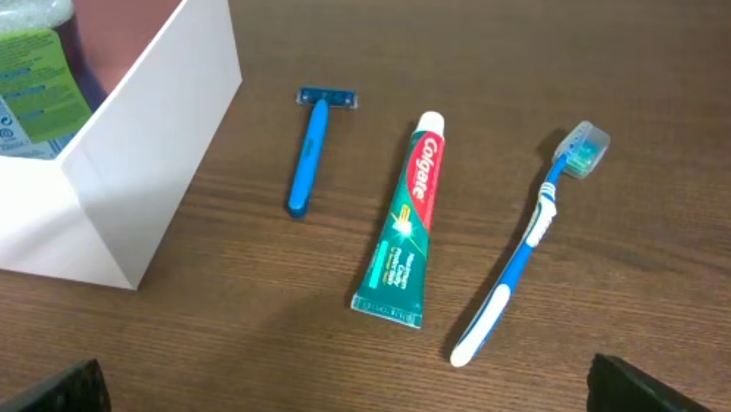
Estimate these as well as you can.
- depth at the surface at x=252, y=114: 33.8 centimetres
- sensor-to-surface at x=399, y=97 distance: 35.5 centimetres
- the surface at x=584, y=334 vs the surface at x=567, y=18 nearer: the surface at x=584, y=334
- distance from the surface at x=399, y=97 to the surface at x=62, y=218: 23.7 centimetres
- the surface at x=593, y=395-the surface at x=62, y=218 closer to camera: the surface at x=593, y=395
